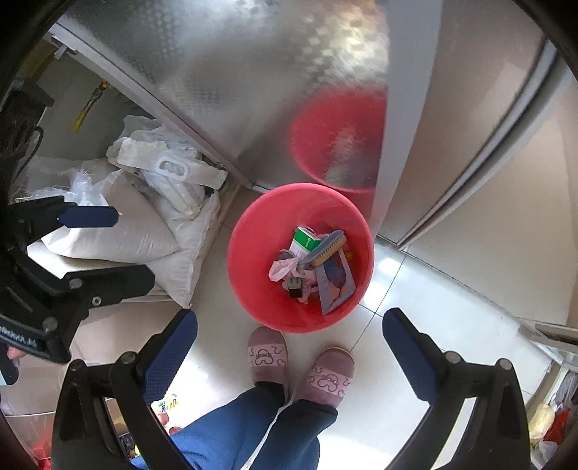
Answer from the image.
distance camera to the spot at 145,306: 45.5 cm
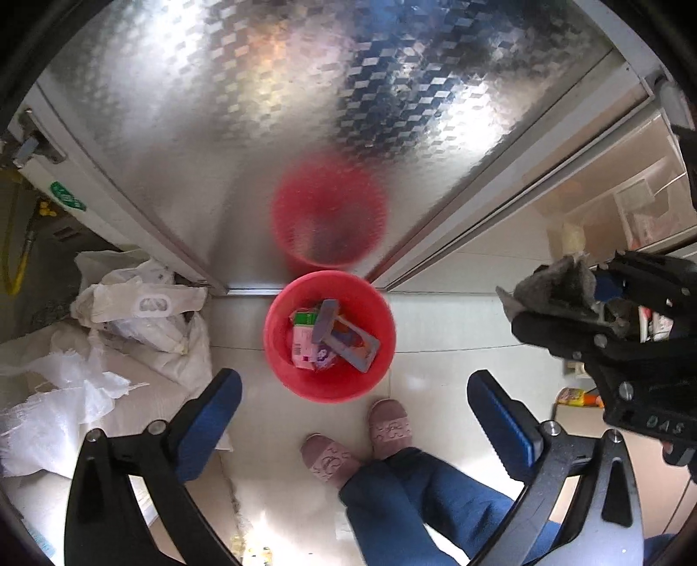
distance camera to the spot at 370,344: 48.8 cm
